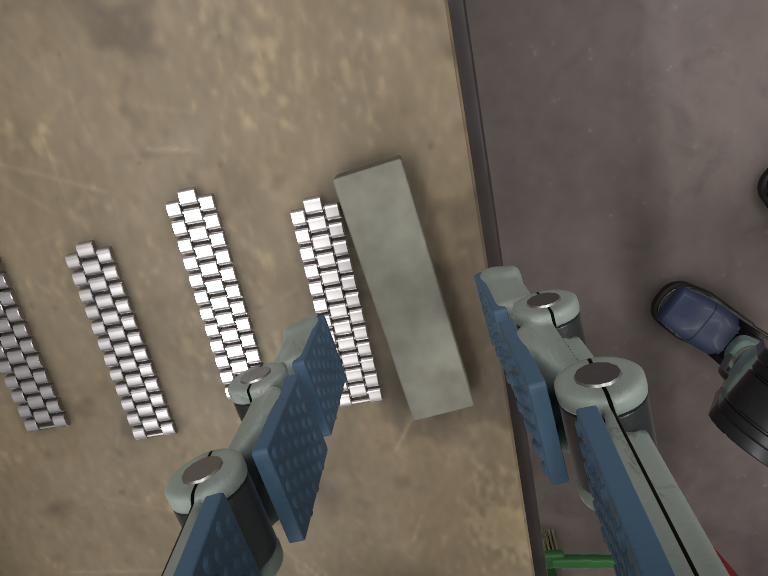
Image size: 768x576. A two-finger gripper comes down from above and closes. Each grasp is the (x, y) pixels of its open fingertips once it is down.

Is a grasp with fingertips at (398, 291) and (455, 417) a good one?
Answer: No

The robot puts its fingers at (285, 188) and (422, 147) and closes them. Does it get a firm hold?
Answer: No

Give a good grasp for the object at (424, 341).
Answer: [[348, 307], [468, 273]]

